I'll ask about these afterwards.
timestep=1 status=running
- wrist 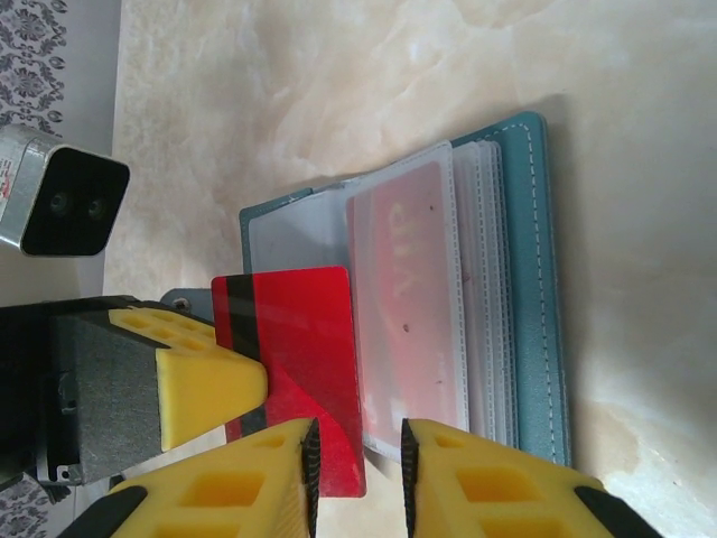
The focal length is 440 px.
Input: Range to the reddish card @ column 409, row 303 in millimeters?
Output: 133 mm
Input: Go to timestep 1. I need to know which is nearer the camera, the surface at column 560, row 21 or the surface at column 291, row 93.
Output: The surface at column 560, row 21
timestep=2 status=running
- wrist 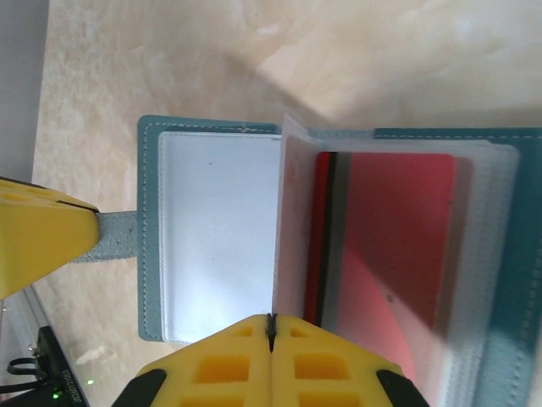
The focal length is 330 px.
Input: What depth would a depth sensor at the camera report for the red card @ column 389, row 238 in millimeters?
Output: 106 mm
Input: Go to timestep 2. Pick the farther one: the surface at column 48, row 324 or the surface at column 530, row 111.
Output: The surface at column 48, row 324
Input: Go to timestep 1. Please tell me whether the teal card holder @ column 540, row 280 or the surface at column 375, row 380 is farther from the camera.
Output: The surface at column 375, row 380
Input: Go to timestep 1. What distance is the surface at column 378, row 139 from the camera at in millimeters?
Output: 168 mm
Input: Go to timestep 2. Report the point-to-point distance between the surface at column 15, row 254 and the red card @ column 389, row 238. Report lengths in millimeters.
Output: 126 mm
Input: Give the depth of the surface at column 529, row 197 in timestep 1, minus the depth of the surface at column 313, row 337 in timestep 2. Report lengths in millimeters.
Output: 37 mm
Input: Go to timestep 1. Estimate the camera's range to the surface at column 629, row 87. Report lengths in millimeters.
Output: 104 mm
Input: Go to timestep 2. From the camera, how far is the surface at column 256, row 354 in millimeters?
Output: 69 mm
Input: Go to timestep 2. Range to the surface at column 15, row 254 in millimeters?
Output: 113 mm
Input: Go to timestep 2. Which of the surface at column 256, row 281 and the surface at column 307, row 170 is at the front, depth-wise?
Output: The surface at column 307, row 170
